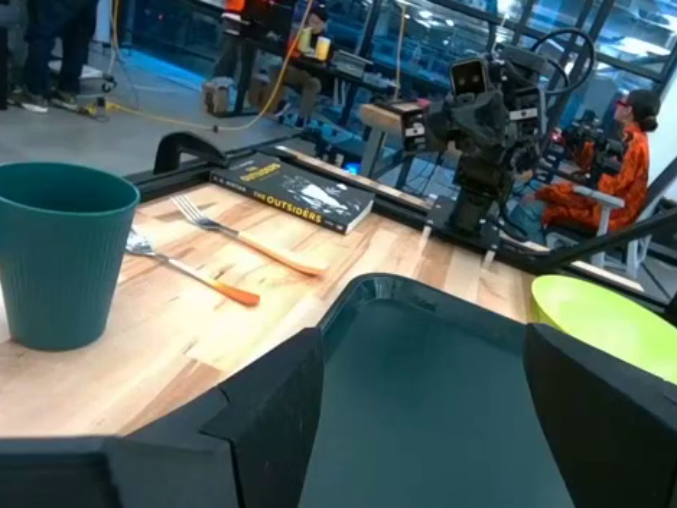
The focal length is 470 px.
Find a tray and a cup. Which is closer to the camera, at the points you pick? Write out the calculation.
Tray: pixel (430, 449), depth ≈ 33.1 cm
Cup: pixel (65, 230), depth ≈ 25.9 cm
Depths: 25.9 < 33.1
Answer: cup
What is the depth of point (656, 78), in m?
4.15
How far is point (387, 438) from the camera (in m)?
0.33
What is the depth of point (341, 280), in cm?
52.2
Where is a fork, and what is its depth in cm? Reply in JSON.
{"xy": [199, 221], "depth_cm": 53.6}
